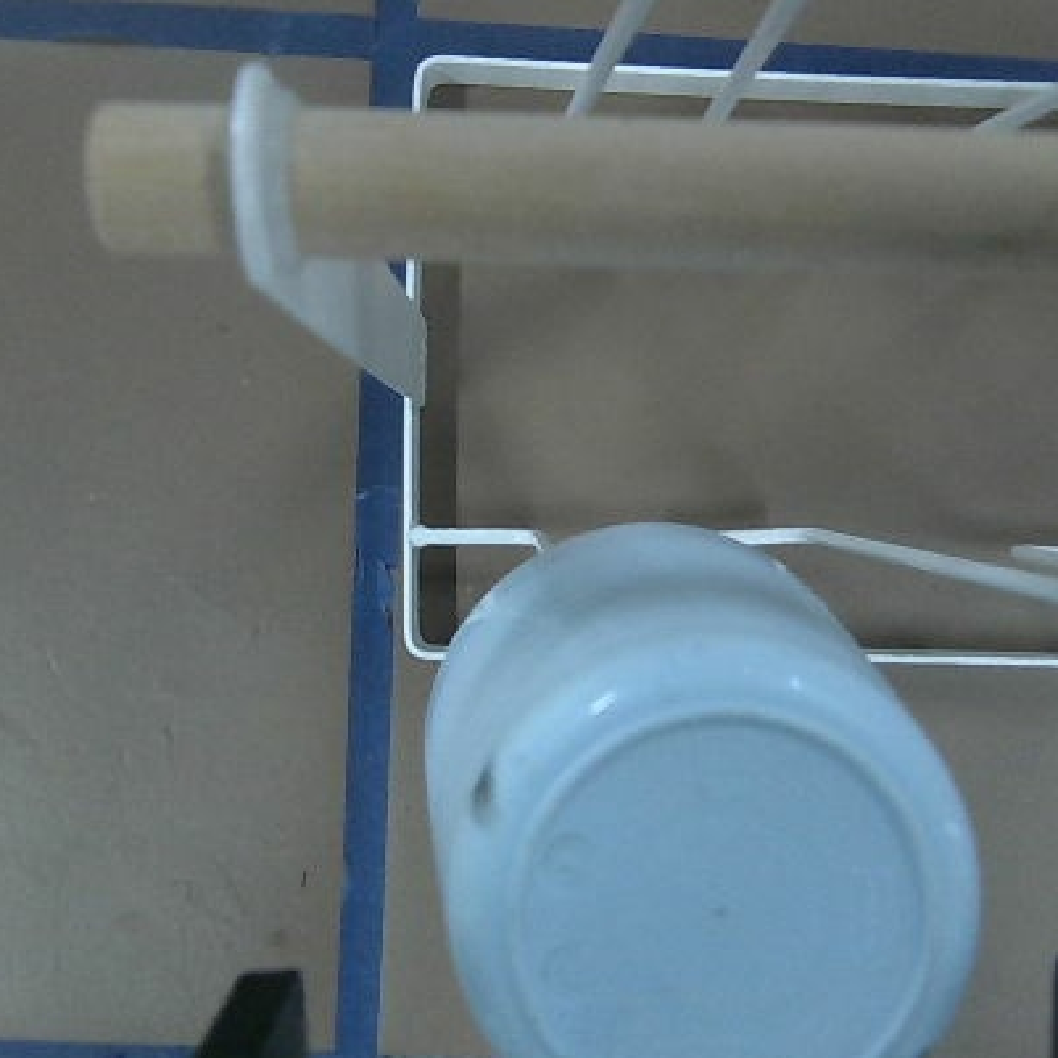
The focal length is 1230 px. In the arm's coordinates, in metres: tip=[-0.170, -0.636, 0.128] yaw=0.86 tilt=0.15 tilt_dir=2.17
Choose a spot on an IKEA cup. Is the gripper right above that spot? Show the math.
IKEA cup: pixel (705, 932)
Going straight down, the gripper lands at: (670, 990)
Gap right in the picture: about 0.000 m
Gap up in the picture: about 0.017 m
Picture right, in the arm's axes = (cos(yaw), sin(yaw)) = (cos(0.86), sin(0.86)) = (0.652, 0.758)
Picture up, in the arm's axes = (-sin(yaw), cos(yaw)) = (-0.758, 0.652)
Move = gap right * picture right + gap up * picture up = 0.000 * (0.652, 0.758) + 0.017 * (-0.758, 0.652) = (-0.013, 0.011) m
Goal = tip + move = (-0.170, -0.636) + (-0.013, 0.011) = (-0.183, -0.625) m
Distance to move = sqrt((-0.013)^2 + 0.011^2) = 0.017 m
Lined up (within 0.02 m)? 0.017 < 0.02, so yes
